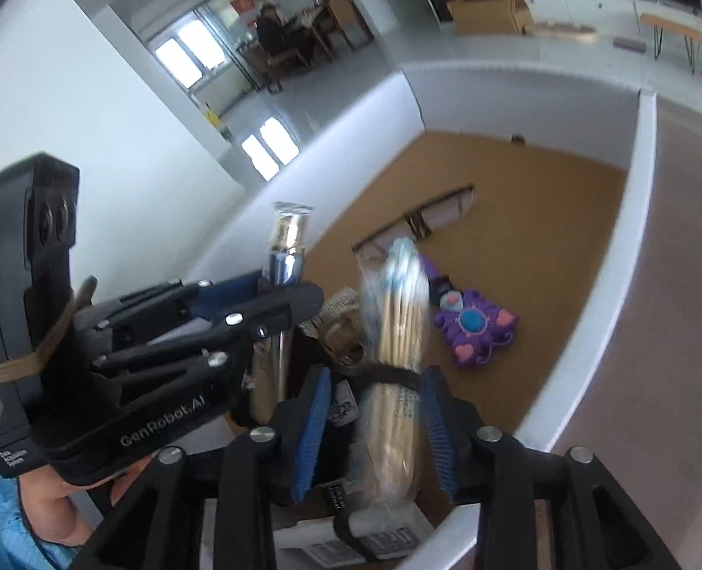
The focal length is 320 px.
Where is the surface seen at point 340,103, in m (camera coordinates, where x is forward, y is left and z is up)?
(2.174, 0.100, 1.416)

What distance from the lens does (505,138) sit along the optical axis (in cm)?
31.1

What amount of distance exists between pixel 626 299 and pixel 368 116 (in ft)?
1.110

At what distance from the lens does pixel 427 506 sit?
6.17 inches

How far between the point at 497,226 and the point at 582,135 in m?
0.147

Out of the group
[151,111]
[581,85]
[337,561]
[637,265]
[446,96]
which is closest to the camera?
[337,561]

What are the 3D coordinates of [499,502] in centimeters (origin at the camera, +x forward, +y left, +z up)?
(4.8, -3.0, -4.5)

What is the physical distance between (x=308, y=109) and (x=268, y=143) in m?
0.457

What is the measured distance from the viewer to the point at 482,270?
0.238m

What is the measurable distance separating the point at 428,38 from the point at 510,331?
3378mm

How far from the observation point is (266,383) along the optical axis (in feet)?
0.437

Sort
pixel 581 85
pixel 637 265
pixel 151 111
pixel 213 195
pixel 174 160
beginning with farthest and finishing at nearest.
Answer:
1. pixel 213 195
2. pixel 174 160
3. pixel 151 111
4. pixel 581 85
5. pixel 637 265

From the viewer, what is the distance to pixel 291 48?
3252 mm

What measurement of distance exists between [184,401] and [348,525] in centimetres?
8.0

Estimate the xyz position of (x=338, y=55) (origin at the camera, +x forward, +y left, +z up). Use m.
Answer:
(3.317, 0.221, 3.002)

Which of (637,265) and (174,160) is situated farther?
(174,160)

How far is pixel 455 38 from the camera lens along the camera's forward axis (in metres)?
2.095

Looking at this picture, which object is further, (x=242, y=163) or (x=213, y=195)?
(x=242, y=163)

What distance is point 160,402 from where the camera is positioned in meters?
0.096

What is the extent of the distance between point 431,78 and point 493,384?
35.7 centimetres

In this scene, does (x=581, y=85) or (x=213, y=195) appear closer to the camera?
(x=581, y=85)

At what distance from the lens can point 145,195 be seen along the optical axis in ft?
5.651

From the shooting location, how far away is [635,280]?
0.165 meters
